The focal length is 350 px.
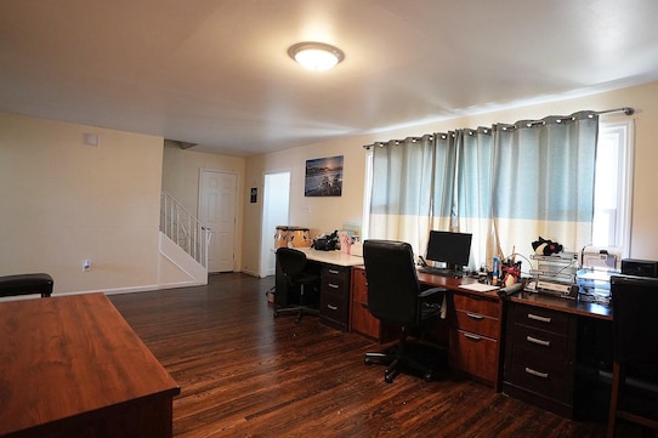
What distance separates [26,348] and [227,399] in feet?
4.83

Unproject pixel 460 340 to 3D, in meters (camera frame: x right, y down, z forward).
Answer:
(1.09, 1.00, 2.83)

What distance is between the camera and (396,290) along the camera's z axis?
2704 millimetres

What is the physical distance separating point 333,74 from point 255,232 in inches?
188

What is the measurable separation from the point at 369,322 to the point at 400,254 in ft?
4.36

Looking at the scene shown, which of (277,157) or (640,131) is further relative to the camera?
(277,157)

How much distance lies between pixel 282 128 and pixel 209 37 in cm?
242

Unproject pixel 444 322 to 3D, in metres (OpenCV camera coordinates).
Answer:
(1.03, 0.91, 3.04)

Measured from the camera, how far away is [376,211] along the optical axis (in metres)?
4.47

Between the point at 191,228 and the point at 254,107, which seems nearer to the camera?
the point at 254,107

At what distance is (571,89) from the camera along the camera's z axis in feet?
8.91

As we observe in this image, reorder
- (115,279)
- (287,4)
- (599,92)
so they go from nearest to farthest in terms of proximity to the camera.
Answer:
(287,4) → (599,92) → (115,279)

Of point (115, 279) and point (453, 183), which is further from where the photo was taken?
point (115, 279)

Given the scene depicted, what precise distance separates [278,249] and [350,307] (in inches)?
44.8

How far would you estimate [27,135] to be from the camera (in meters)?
4.71

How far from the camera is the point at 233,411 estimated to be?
2.30 meters

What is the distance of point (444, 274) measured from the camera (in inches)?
133

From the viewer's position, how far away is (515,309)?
2.50 metres

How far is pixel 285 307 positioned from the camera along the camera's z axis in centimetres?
462

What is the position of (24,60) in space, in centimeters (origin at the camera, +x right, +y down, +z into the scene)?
(-232, -122, 280)

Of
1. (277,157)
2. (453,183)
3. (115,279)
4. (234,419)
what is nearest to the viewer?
(234,419)

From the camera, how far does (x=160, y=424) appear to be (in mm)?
998

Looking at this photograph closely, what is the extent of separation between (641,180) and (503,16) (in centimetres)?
179
